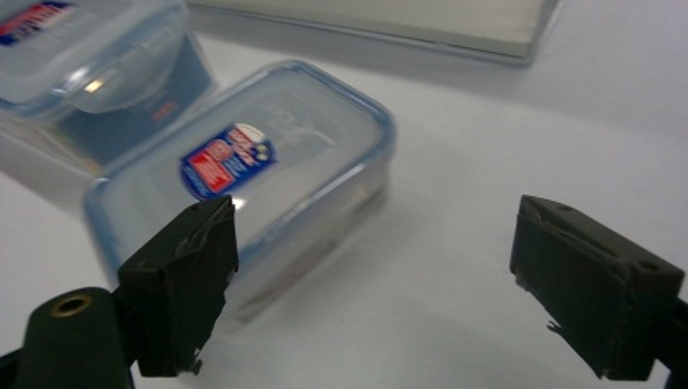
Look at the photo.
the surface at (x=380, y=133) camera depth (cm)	14.5
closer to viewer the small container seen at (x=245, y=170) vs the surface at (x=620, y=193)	small container seen at (x=245, y=170)
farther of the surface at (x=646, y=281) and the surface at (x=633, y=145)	surface at (x=633, y=145)
